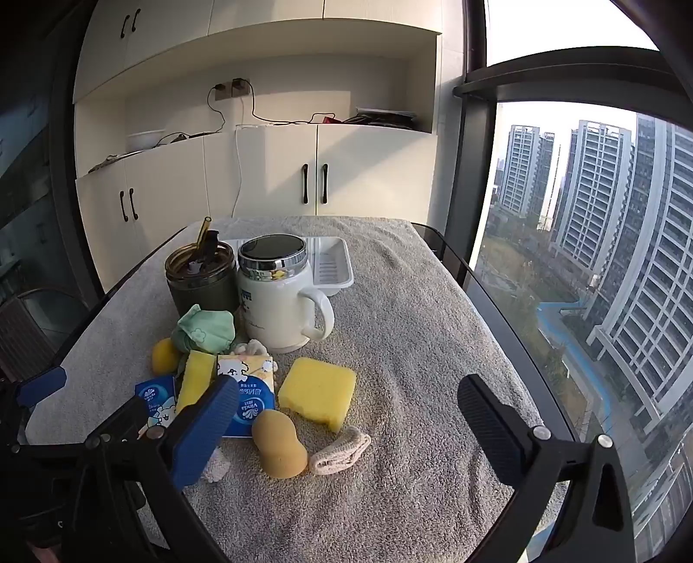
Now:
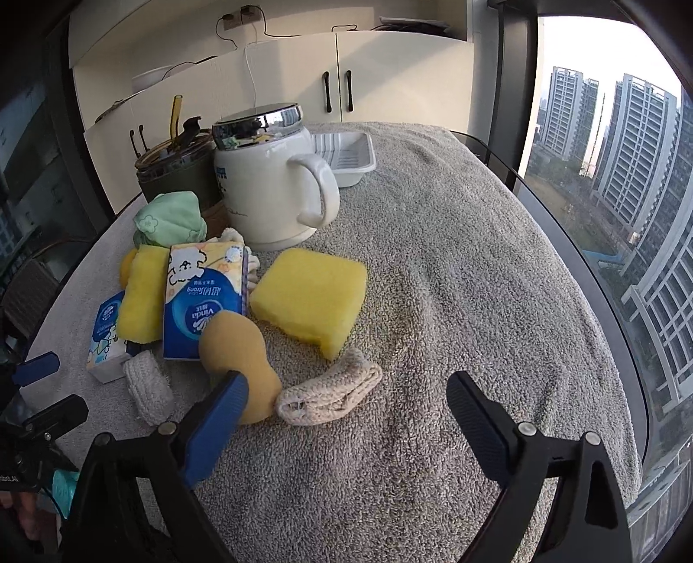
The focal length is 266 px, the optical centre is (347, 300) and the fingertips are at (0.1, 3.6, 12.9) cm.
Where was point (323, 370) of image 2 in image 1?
[332, 440]
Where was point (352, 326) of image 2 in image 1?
[347, 410]
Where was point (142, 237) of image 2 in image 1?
[186, 340]
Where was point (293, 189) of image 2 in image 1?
[300, 312]
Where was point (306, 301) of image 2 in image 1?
[318, 397]
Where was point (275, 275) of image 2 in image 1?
[293, 378]
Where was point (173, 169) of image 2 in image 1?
[204, 285]
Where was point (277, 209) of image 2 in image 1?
[287, 326]
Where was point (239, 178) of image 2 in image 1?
[261, 302]
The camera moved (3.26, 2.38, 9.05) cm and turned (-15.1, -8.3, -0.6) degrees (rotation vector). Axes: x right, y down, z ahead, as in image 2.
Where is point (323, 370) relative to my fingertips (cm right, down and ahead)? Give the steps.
Same point in image 1: (332, 440)
Lens distortion: significant, but it mostly cancels in the depth
Corrected for the turn = (332, 440) rotated by (15.1, 8.3, 0.6) degrees = (369, 360)
Disparity in x = 369 - 323 = 46 px
Pixels from centre = 369 - 347 = 22 px
Depth = (focal length · move right - pixels from centre · move ahead) / disparity = (266 · 3.26 - 22 · 9.05) / 46 = (867.16 - 199.1) / 46 = 668.06 / 46 = 14.5 cm
Right of the camera = (x - centre x) · depth / focal length = (323 - 347) · 14.5 / 266 = -1.3 cm
Down from the camera = (y - centre y) · depth / focal length = (370 - 300) · 14.5 / 266 = 3.8 cm
From the fingertips = (right, down, depth) - fingertips = (-1.3, 3.8, 14.5) - (0.1, 3.6, 12.9) = (-1.4, 0.2, 1.6) cm
Between the fingers? maybe
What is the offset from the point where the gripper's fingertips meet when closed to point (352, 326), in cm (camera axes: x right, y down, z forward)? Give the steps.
Same point in image 1: (347, 410)
Lens distortion: small
Corrected for the turn = (347, 410) rotated by (15.1, 8.3, 0.6) degrees = (384, 335)
Disparity in x = 384 - 352 = 32 px
Pixels from centre = 384 - 347 = 37 px
Depth = (focal length · move right - pixels from centre · move ahead) / disparity = (266 · 3.26 - 37 · 9.05) / 32 = (867.16 - 334.85) / 32 = 532.31 / 32 = 16.6 cm
Right of the camera = (x - centre x) · depth / focal length = (352 - 347) · 16.6 / 266 = 0.3 cm
Down from the camera = (y - centre y) · depth / focal length = (326 - 300) · 16.6 / 266 = 1.6 cm
From the fingertips = (right, down, depth) - fingertips = (0.3, 1.6, 16.6) - (0.1, 3.6, 12.9) = (0.2, -2.0, 3.7) cm
Between the fingers? no
